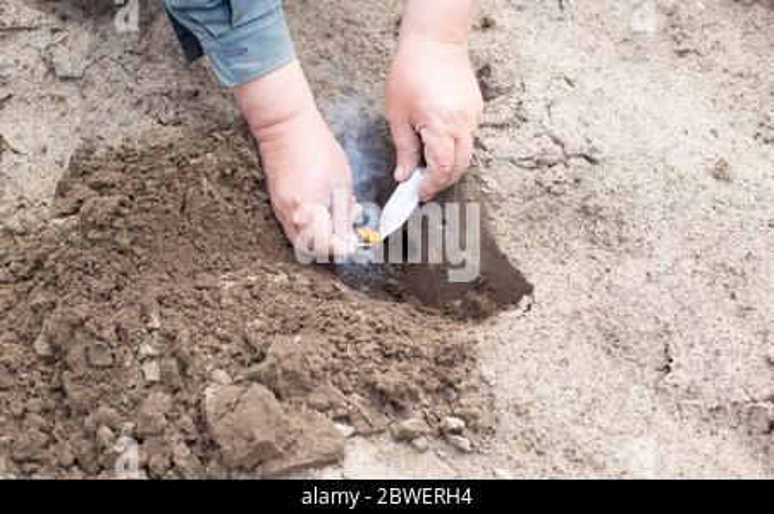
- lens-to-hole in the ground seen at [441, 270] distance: 1.4 metres.
